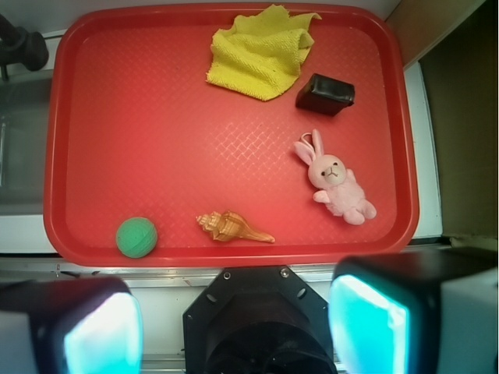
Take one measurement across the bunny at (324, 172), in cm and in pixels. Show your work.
Real size ≈ 11.5 cm
Edges: (302, 135), (357, 225)
Size in the image = √((357 - 302)² + (225 - 135)²) = 105 px
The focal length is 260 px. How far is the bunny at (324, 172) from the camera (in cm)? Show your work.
Distance from the camera = focal length · real size / size in the image = 260 · 11.5 / 105 = 28.5 cm
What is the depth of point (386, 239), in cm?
28.8
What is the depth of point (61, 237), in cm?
27.8
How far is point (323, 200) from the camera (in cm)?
26.8
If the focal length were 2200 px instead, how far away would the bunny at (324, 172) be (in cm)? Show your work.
Distance from the camera = focal length · real size / size in the image = 2200 · 11.5 / 105 = 241.0 cm
